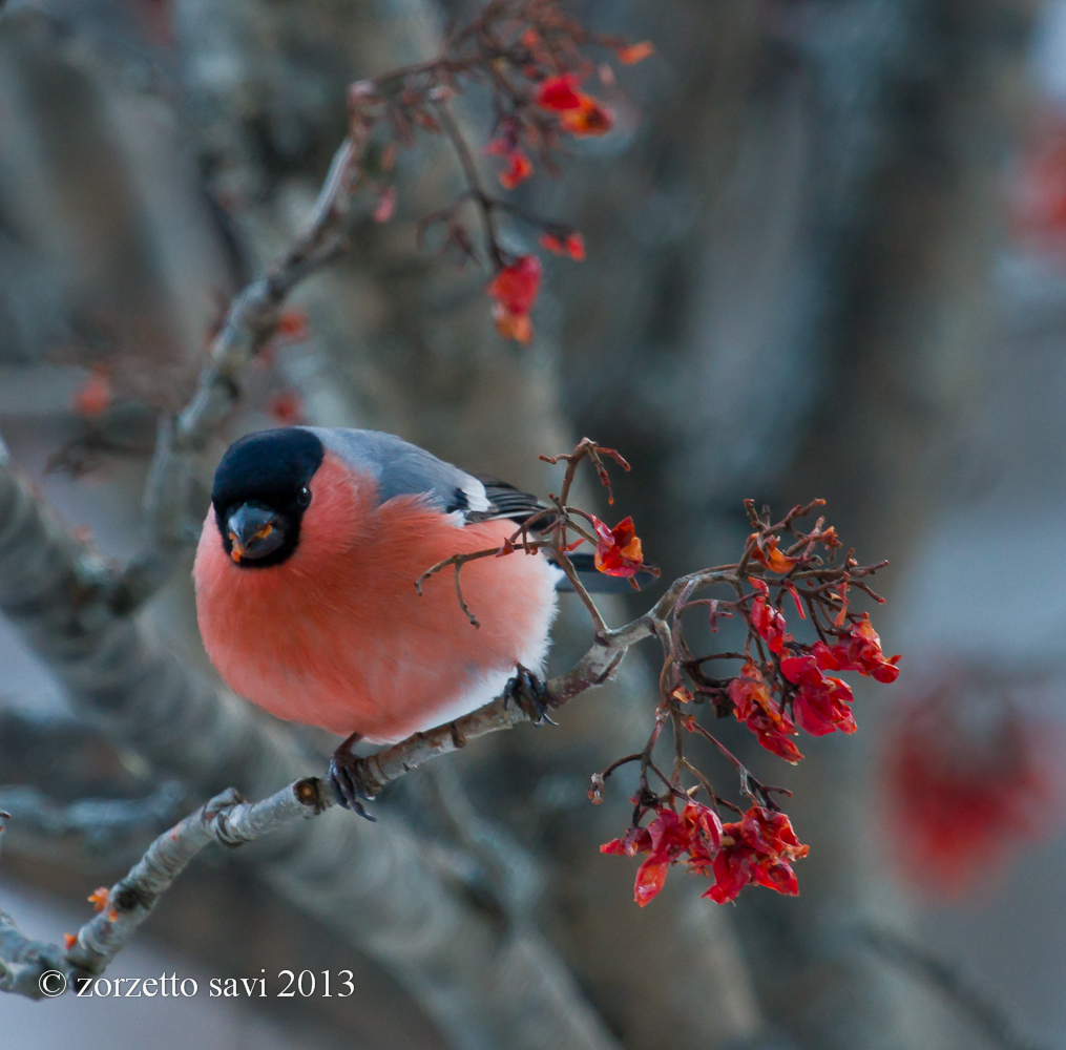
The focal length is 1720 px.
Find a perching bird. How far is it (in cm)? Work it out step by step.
Pixel: (356, 586)
Endpoints: (209, 519), (542, 663)
Apparent span = sqrt((542 - 209)**2 + (663 - 519)**2) = 363 px
Real span ~ 8.0 cm
Depth = focal length * real span / apparent span = 1720 * 8.0 / 363 = 37.9 cm
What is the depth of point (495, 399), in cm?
51.0
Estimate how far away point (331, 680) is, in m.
0.372
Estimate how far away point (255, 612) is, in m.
0.377
